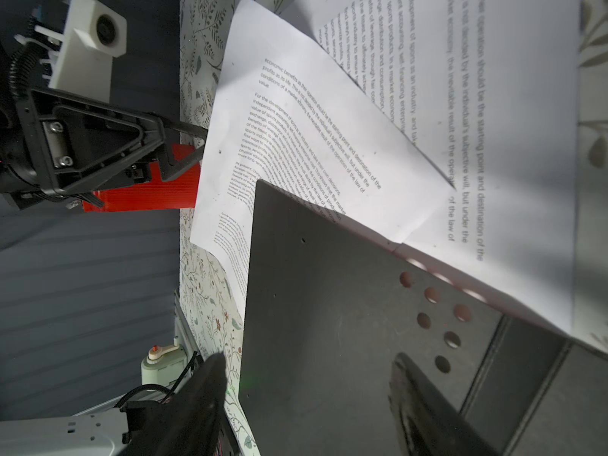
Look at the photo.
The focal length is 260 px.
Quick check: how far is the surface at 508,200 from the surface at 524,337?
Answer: approximately 2.1 in
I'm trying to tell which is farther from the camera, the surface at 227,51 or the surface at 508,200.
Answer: the surface at 227,51
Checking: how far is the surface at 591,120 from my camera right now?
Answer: approximately 3.4 in
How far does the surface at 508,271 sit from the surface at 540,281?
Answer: approximately 0.4 in
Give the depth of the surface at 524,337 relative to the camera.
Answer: approximately 4.1 in
